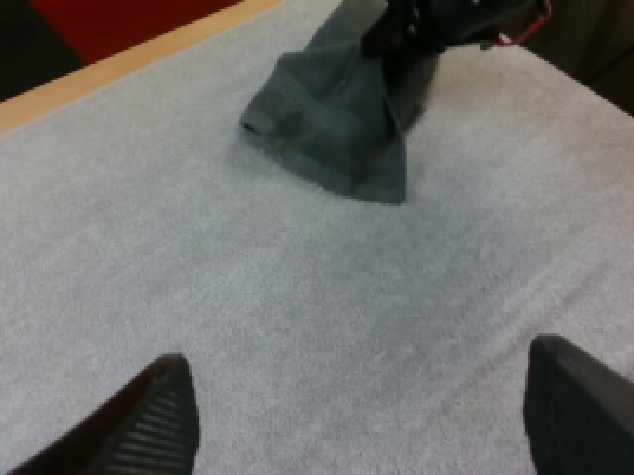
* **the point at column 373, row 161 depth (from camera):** 546 mm
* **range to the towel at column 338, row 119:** 541 mm
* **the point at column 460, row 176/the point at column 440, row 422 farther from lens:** the point at column 460, row 176
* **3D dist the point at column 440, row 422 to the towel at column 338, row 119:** 273 mm
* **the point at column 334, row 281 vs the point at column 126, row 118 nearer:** the point at column 334, row 281
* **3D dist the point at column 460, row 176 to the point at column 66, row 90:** 391 mm
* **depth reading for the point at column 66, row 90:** 591 mm
